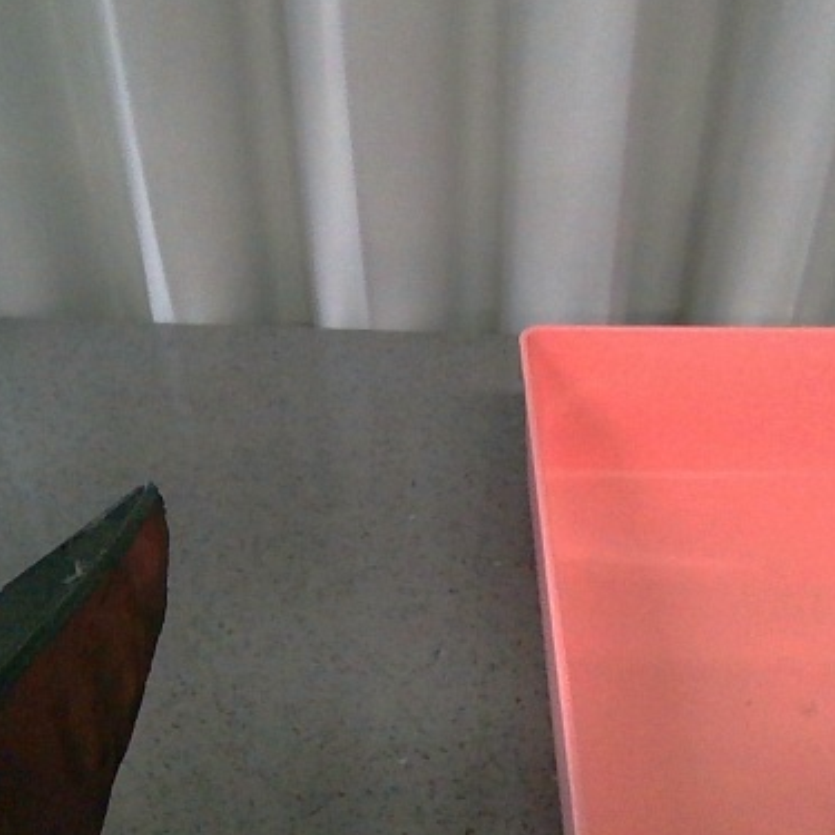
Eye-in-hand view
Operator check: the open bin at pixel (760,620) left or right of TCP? Right.
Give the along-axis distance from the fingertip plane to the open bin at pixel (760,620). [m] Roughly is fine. About 0.23 metres.
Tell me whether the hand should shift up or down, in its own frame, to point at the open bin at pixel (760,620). Down.
